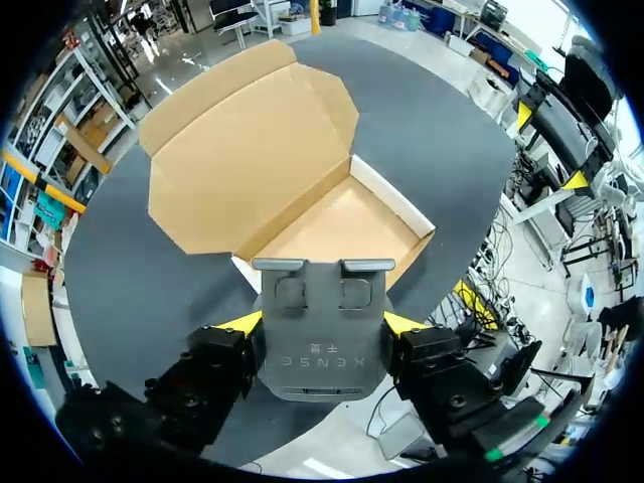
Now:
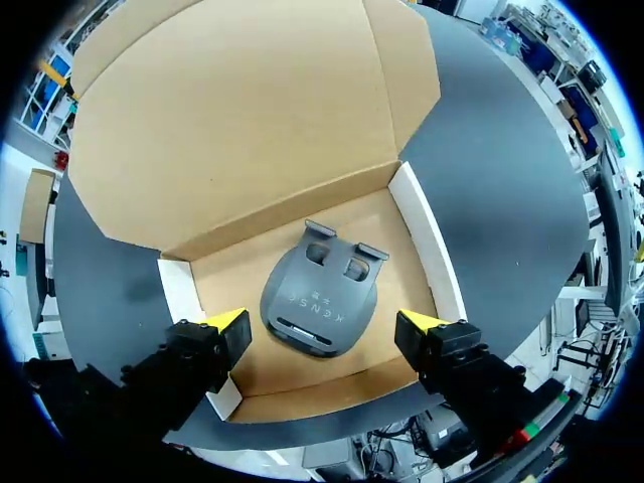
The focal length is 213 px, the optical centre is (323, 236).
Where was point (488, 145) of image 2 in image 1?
[401, 126]
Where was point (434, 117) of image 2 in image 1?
[360, 125]
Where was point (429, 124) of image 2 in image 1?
[359, 130]
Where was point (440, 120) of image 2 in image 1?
[364, 125]
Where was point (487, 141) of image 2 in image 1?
[399, 124]
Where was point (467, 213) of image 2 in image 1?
[400, 170]
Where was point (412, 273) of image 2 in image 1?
[382, 212]
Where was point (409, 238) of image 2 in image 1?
[372, 195]
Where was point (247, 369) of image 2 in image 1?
hidden
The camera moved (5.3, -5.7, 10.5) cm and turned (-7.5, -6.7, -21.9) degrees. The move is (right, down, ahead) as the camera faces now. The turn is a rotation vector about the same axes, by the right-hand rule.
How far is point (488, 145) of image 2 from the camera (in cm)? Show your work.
In image 1: (401, 126)
Lens distortion: too large to triangulate
Depth by eye ≈ 17.0 cm
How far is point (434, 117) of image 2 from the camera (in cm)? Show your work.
In image 1: (360, 125)
Lens distortion: too large to triangulate
Depth by eye ≈ 17.6 cm
